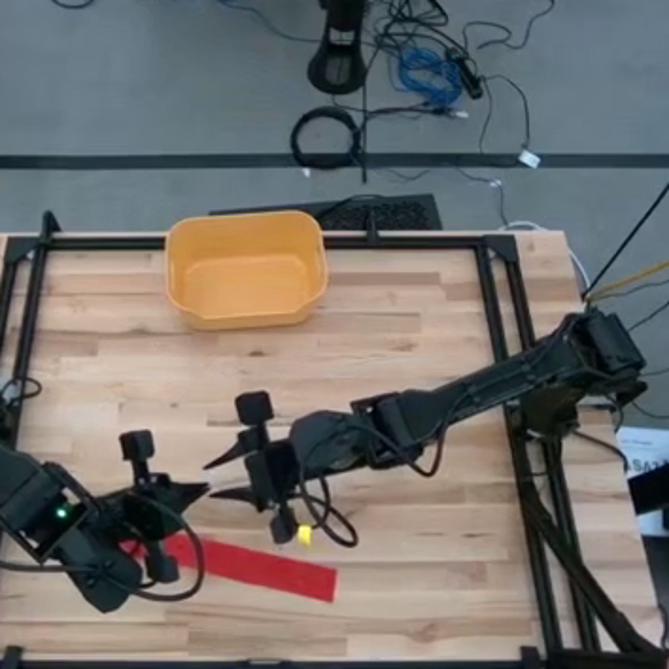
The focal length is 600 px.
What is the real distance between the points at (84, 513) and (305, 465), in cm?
25.4
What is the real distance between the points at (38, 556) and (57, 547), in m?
0.02
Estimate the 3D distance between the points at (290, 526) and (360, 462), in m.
0.12
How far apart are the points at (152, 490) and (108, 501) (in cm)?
5.9
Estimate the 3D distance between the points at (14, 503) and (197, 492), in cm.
23.4
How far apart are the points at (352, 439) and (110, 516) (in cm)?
28.2
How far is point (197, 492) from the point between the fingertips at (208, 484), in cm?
2.5
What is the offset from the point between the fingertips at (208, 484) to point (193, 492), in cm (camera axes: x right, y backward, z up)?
-1.8, 2.2, -0.4
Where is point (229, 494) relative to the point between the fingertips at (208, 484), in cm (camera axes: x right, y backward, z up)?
2.8, 2.6, -0.5
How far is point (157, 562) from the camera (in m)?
0.70
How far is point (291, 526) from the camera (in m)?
0.73
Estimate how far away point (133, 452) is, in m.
0.71
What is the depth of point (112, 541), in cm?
61.6
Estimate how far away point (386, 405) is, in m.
0.70
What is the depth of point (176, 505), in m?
0.67
